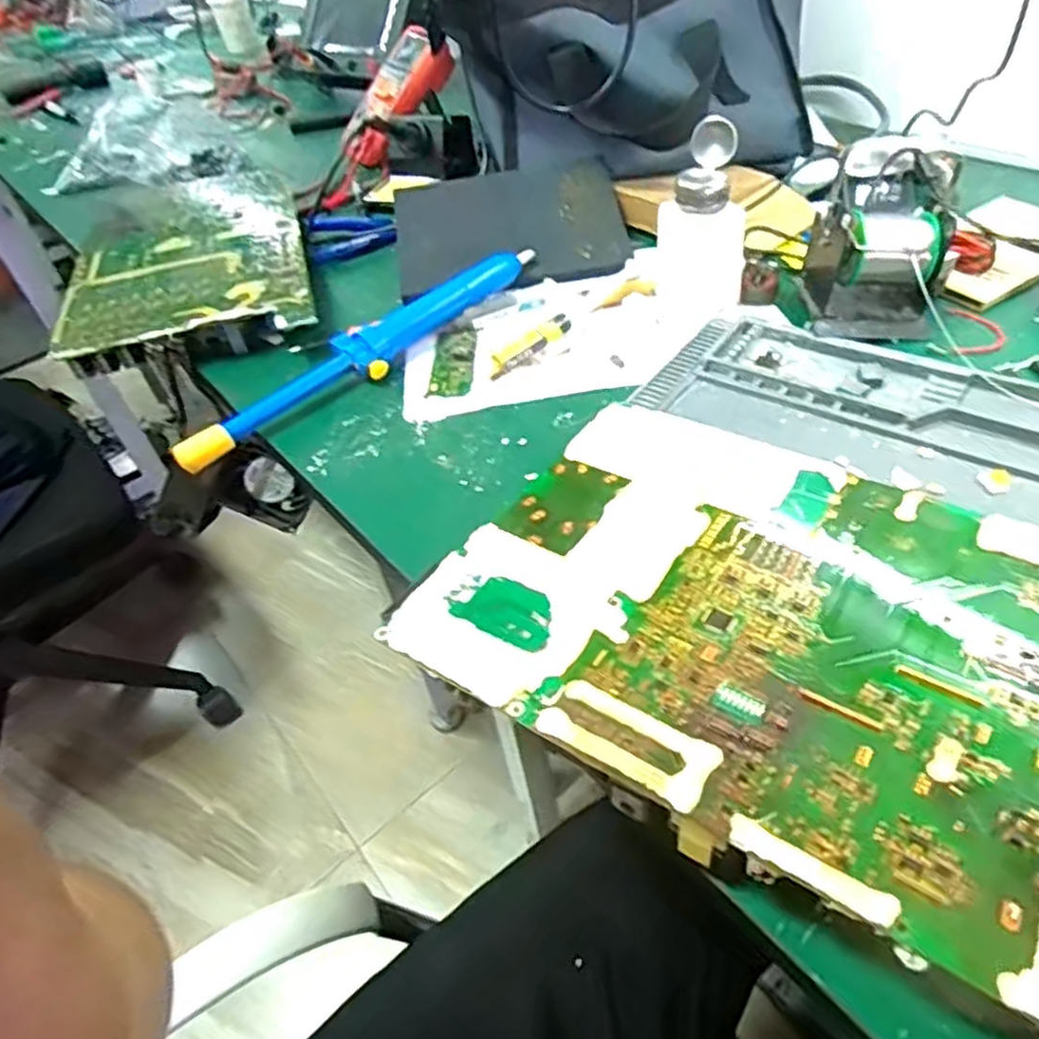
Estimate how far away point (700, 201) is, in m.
0.535
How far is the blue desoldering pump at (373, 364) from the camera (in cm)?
55.5
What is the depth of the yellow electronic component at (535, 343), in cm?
55.3
